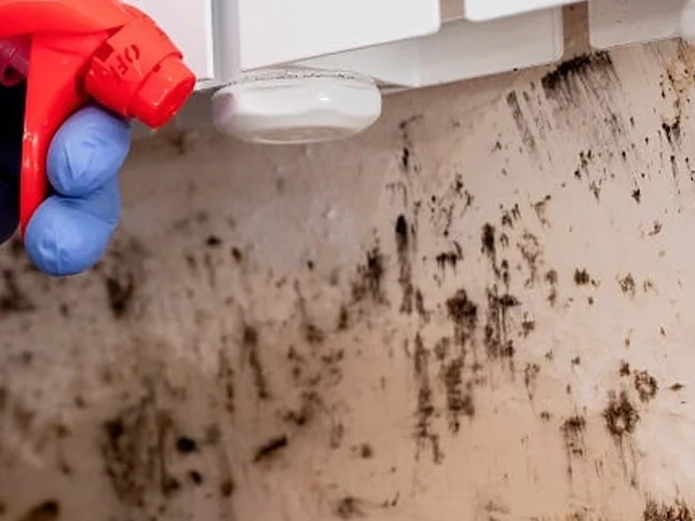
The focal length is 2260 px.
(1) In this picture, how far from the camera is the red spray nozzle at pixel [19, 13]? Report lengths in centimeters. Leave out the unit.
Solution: 60.6
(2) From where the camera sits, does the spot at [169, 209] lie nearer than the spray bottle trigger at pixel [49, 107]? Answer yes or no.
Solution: no
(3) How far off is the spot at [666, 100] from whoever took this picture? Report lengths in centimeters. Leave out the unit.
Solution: 63.3
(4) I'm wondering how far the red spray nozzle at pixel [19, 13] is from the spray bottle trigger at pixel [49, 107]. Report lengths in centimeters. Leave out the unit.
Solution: 2.6
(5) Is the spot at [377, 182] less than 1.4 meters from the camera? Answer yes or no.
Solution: yes
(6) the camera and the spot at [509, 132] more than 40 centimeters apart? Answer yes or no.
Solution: yes
